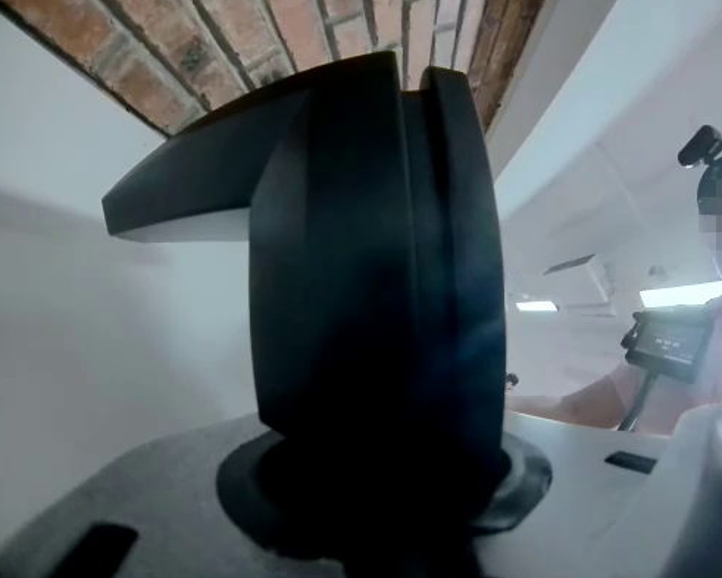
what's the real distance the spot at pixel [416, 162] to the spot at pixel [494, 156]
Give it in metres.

It's about 0.788 m.

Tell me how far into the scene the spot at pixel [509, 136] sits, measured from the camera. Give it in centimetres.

The spot at pixel [509, 136] sits about 47.9 cm away.

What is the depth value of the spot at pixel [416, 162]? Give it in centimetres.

6.0 cm.

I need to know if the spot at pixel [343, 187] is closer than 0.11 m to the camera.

yep

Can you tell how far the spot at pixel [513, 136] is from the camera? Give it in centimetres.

I'd estimate 46.5 cm.

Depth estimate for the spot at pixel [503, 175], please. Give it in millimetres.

643 mm.

